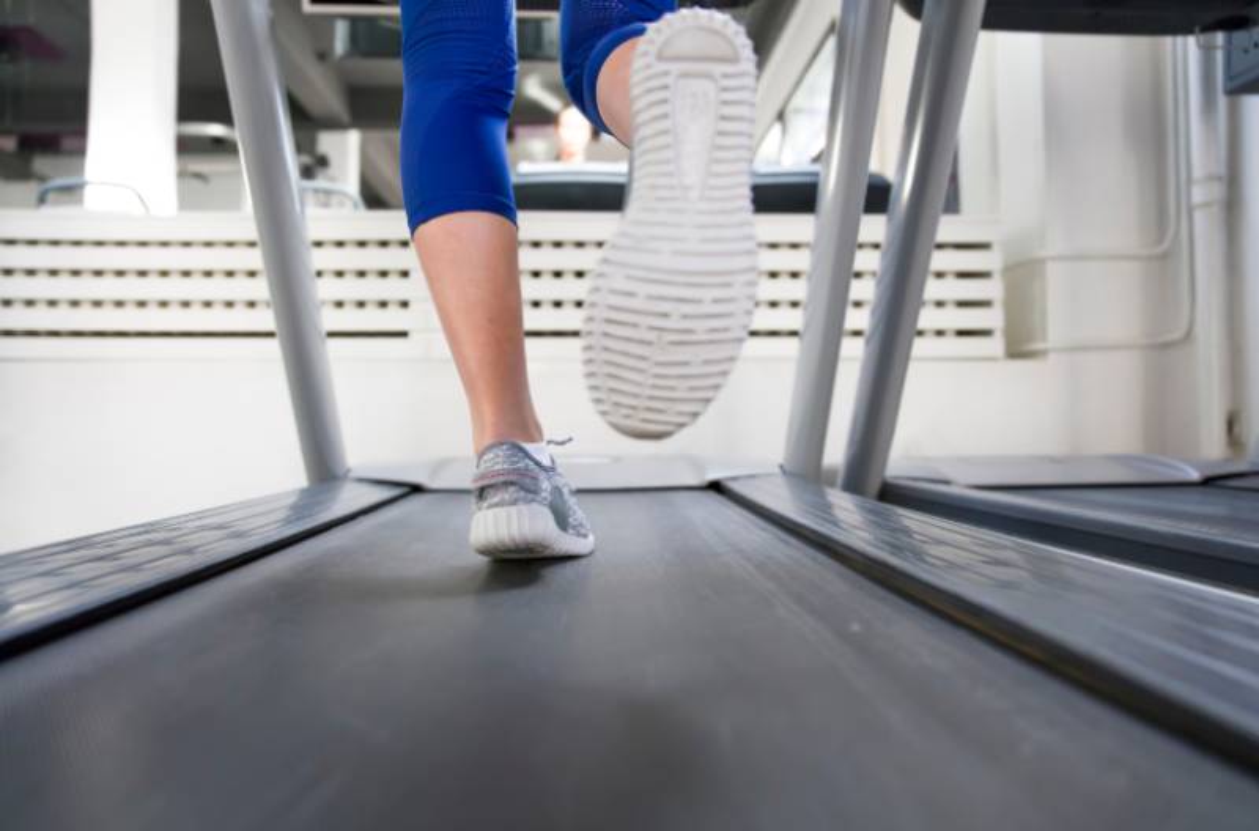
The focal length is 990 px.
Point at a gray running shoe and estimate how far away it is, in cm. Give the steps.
Pixel: (524, 509)
Edges: (477, 463), (584, 556)
Apparent span = √((584 - 477)² + (556 - 463)²) = 142 px
True span ≈ 11.0 cm
Depth = focal length · true span / apparent span = 990 · 11.0 / 142 = 76.7 cm
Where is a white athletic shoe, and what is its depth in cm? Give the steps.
Pixel: (677, 233)
Edges: (649, 438), (708, 13)
Apparent span = √((708 - 649)² + (438 - 13)²) = 429 px
True span ≈ 28.3 cm
Depth = focal length · true span / apparent span = 990 · 28.3 / 429 = 65.3 cm
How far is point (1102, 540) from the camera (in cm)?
110.7
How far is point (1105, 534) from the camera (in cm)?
110.1
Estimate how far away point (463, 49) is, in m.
0.776
